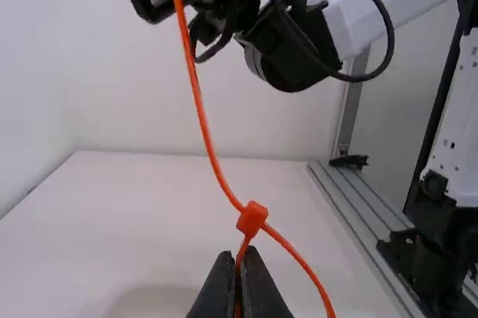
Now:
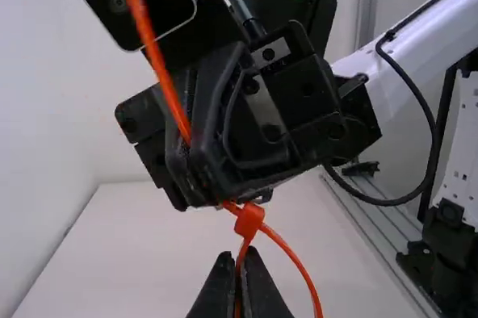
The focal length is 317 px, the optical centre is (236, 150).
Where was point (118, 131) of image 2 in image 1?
[101, 95]
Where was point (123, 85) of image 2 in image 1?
[111, 47]
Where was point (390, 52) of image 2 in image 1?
moved
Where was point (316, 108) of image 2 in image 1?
moved
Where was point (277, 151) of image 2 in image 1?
moved
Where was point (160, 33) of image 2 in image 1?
moved
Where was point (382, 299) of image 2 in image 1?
[357, 287]
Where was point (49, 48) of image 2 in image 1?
out of view
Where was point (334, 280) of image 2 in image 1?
[309, 263]
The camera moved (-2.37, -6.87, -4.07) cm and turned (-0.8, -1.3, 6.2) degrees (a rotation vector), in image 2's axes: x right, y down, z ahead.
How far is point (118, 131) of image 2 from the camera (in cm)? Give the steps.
Same point in image 1: (101, 95)
Lens distortion: small
Corrected for the turn = (101, 95) rotated by (0.8, 1.3, -6.2) degrees = (104, 105)
Disparity in y = 105 - 131 = -26 px
Pixels from centre = 105 - 150 = -45 px
Depth = (focal length × move down - pixels from centre × move ahead) / disparity = (317 × (-6.87) - (-45) × (-4.07)) / (-26) = (-2177.79 - 183.15) / (-26) = -2360.94 / (-26) = 90.8 cm
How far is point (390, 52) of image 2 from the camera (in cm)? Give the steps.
Same point in image 1: it moved, so can't triangulate
Estimated depth ≈ 27.0 cm
